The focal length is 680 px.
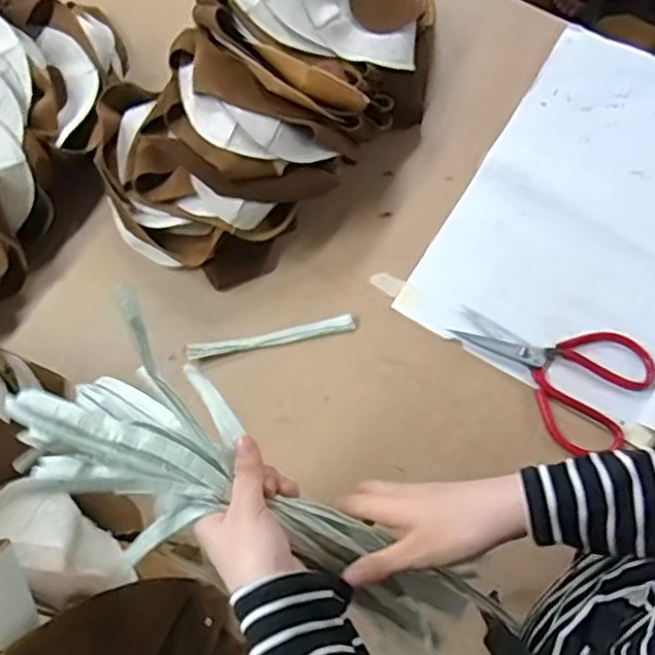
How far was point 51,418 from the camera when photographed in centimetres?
42.1

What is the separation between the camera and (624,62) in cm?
81.9

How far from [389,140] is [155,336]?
1.165 feet

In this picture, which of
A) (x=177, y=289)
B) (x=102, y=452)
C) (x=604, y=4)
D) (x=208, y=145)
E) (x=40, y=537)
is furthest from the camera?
(x=604, y=4)

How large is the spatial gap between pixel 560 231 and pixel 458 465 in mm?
293

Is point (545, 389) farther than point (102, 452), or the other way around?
point (545, 389)

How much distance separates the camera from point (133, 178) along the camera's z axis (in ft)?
2.313

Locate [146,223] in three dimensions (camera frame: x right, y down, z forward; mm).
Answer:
(-194, -111, 738)

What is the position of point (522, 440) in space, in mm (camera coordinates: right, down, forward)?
(200, 117, 691)

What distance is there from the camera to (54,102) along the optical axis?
0.747 m

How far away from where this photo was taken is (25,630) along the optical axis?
0.444 meters

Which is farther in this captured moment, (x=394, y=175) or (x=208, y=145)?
(x=394, y=175)

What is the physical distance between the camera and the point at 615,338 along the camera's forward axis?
719 mm

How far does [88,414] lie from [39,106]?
0.451m

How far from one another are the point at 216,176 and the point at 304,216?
0.130m

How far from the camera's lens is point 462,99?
83.1 cm

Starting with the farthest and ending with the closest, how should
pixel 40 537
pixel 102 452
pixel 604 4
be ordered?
pixel 604 4, pixel 40 537, pixel 102 452

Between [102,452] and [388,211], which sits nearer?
[102,452]

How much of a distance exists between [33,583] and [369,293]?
0.441 m

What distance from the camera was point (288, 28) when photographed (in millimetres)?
706

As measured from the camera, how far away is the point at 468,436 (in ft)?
2.273

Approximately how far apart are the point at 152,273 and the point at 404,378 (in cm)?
30.6

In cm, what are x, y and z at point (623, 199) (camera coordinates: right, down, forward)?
(33.6, -14.4, 78.2)
